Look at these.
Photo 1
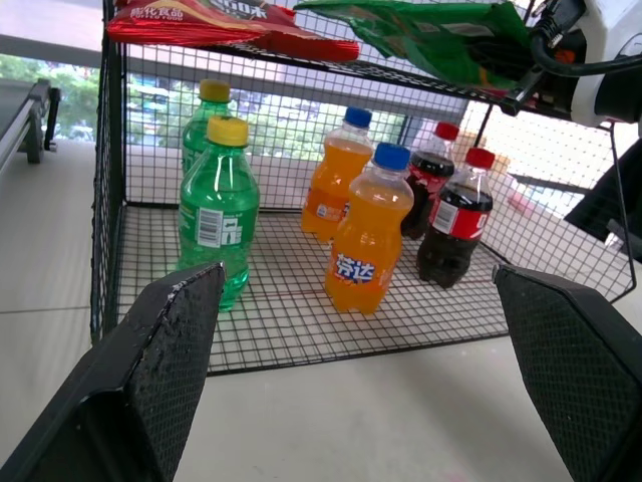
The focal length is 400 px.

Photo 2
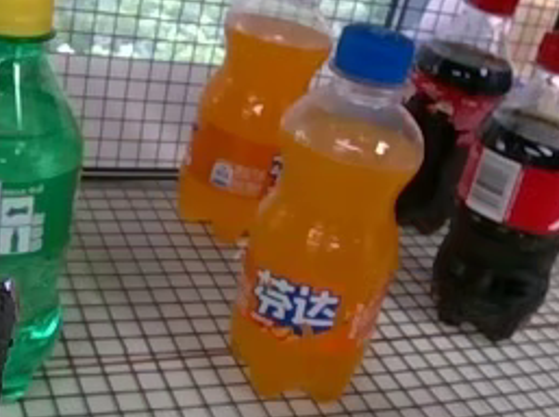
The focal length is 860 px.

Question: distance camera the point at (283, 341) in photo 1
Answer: Around 32.4 cm.

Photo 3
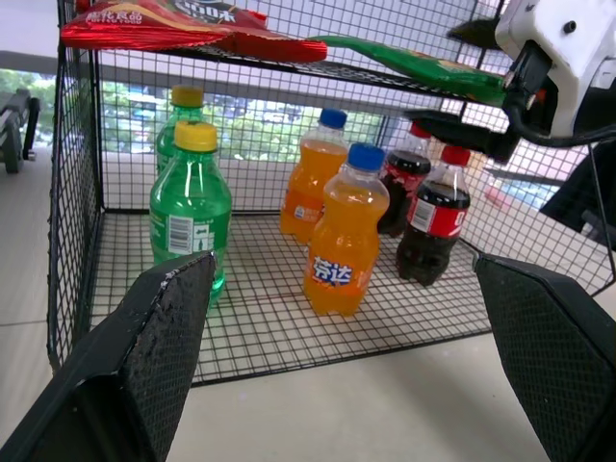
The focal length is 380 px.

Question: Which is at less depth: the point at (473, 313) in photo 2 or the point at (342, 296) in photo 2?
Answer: The point at (342, 296) in photo 2.

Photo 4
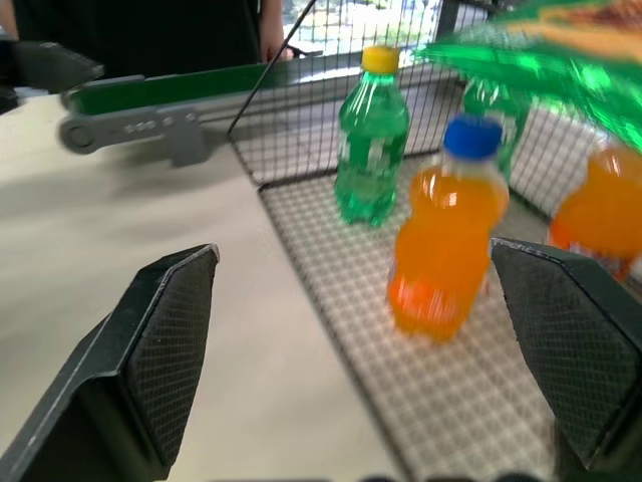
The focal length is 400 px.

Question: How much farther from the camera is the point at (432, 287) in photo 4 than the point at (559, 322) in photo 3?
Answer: 17.2 cm.

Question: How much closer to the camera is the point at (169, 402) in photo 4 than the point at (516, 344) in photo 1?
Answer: 2.3 cm.

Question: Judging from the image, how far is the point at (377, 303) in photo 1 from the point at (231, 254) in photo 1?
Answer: Around 14.8 cm.

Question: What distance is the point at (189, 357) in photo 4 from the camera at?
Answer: Around 7.8 cm.

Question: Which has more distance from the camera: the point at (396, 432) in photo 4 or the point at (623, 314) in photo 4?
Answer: The point at (396, 432) in photo 4.

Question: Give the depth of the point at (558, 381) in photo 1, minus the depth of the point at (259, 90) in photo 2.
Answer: -35.3 cm.

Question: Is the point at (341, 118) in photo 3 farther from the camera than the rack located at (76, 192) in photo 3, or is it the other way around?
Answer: The point at (341, 118) in photo 3.

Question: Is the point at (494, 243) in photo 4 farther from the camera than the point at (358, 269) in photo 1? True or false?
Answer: False.

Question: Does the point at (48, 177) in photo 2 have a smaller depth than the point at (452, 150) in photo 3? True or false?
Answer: True.

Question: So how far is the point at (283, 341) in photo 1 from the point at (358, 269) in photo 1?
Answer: Around 8.9 cm.

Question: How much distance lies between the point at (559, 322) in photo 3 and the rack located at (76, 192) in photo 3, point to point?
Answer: Around 28.8 cm.

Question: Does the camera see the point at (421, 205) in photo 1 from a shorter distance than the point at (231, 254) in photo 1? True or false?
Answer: False.

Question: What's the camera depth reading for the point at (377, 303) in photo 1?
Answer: Around 37.3 cm.

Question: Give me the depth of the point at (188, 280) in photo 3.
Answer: Around 8.2 cm.

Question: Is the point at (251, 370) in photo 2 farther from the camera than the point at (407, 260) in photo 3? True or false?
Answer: False.

